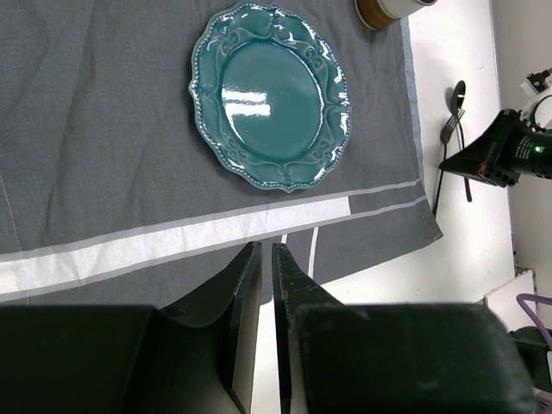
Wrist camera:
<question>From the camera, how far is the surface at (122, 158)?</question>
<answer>0.300 metres.</answer>
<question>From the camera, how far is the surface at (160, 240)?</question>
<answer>0.319 metres.</answer>
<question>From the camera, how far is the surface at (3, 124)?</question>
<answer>0.255 metres.</answer>
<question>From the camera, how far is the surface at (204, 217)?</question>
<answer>0.342 metres.</answer>
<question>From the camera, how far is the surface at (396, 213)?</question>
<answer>0.493 metres.</answer>
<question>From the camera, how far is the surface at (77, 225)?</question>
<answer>0.281 metres.</answer>
